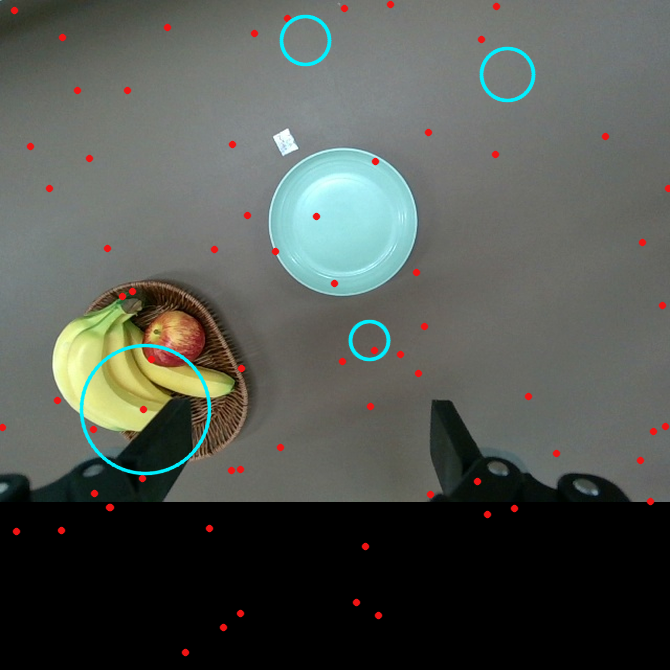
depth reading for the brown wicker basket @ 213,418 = 605 millimeters
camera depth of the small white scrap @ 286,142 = 545 millimeters
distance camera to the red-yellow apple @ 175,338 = 524 millimeters
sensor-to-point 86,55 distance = 527 millimeters
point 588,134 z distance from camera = 544 millimeters
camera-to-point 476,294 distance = 582 millimeters
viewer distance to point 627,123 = 542 millimeters
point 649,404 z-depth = 612 millimeters
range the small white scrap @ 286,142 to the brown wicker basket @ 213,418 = 417 millimeters
